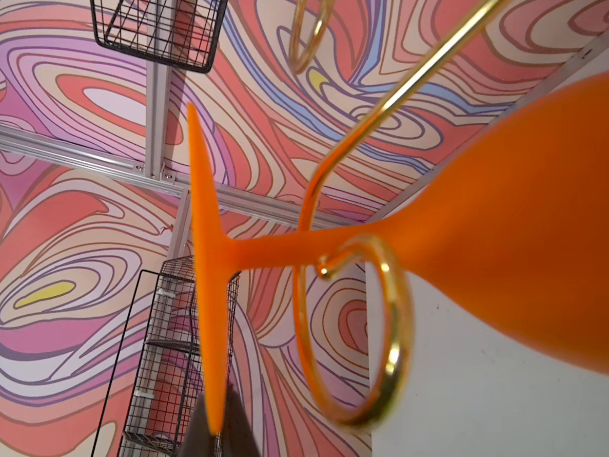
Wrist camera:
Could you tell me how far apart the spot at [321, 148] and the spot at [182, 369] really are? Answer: 43.3 centimeters
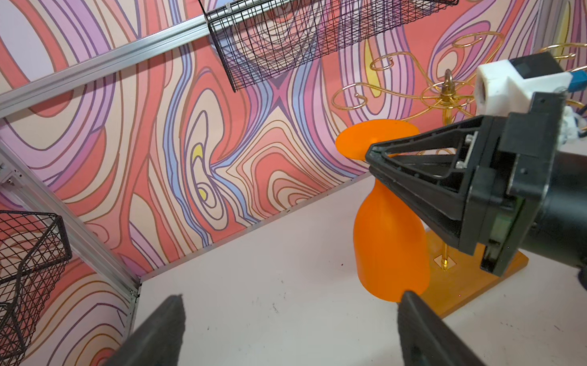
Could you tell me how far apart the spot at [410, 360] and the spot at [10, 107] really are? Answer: 61.4 centimeters
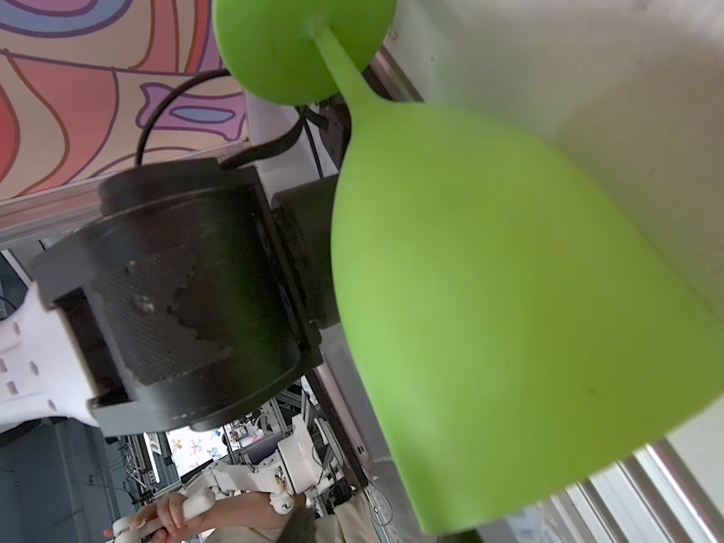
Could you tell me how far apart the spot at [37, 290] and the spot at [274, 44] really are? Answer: 12.3 centimeters
